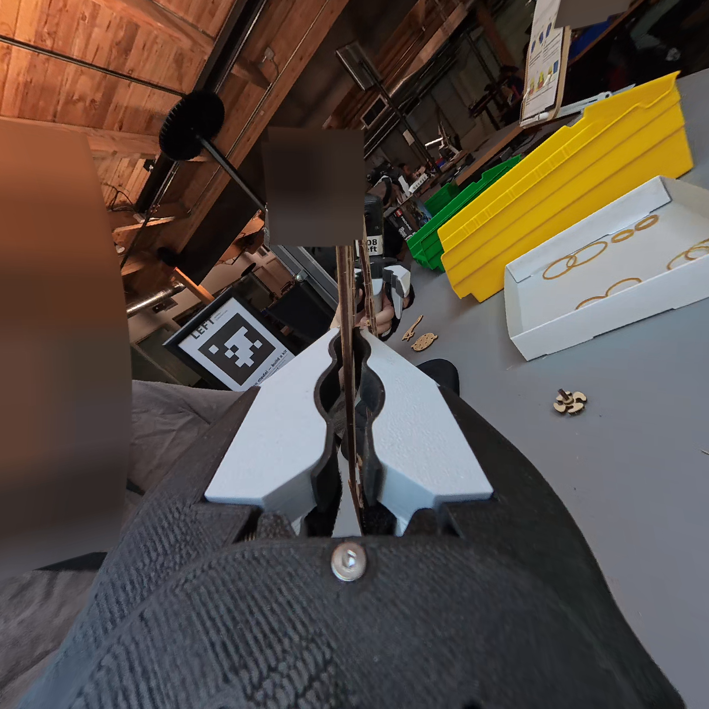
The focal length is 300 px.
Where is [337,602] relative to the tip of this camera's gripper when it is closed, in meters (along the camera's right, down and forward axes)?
(-0.001, 0.051, -0.108)

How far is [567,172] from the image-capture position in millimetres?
356

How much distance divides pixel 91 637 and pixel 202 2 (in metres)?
4.615

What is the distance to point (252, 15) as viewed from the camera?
9.265 feet

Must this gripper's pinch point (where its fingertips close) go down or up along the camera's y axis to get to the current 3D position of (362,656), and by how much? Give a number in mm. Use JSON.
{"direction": "down", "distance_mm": 54}

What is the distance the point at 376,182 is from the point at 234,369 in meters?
0.772

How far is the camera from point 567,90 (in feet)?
10.488

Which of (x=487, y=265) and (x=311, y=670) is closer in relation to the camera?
(x=311, y=670)

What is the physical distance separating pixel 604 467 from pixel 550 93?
1.099 meters

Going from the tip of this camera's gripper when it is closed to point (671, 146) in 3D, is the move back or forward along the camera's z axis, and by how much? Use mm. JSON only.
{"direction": "forward", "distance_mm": 175}

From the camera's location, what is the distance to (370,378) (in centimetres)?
10.1

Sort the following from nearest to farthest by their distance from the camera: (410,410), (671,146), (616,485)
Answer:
(410,410), (616,485), (671,146)

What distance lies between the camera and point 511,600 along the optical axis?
1.80 inches

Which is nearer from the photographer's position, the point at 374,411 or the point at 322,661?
the point at 322,661

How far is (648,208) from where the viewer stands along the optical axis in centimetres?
33.3

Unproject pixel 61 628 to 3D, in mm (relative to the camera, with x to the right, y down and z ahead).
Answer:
(-239, 224, 243)

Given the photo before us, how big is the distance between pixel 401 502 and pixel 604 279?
364 mm

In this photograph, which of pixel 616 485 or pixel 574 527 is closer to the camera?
pixel 574 527

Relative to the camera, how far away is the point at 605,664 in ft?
0.130

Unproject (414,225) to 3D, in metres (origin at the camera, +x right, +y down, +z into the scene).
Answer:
(0.211, -0.456, 1.053)

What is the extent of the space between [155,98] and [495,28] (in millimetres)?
5534

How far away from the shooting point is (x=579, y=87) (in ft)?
10.280

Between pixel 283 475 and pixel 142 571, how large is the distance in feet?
0.093

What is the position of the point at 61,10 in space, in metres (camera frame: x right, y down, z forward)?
(-2.096, -2.463, 2.127)

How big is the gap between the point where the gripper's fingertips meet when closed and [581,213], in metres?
0.404

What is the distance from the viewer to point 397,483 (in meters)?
0.068

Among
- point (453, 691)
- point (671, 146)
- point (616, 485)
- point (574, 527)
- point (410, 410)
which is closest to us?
point (453, 691)
